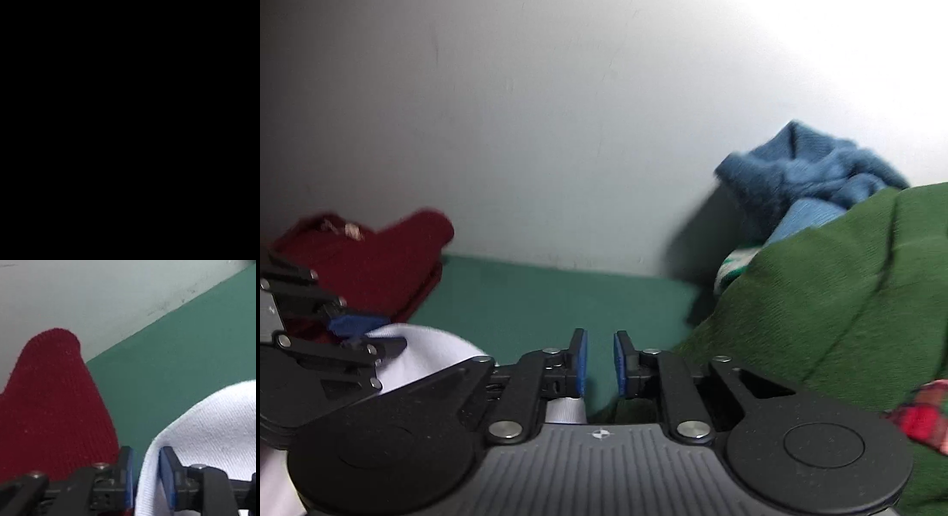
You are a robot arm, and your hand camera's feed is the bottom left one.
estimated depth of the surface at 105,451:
16.1 centimeters.
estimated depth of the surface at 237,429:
15.4 centimeters.
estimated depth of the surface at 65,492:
8.5 centimeters.
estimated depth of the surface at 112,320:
27.5 centimeters.
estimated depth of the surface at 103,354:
28.3 centimeters.
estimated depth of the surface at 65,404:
18.1 centimeters.
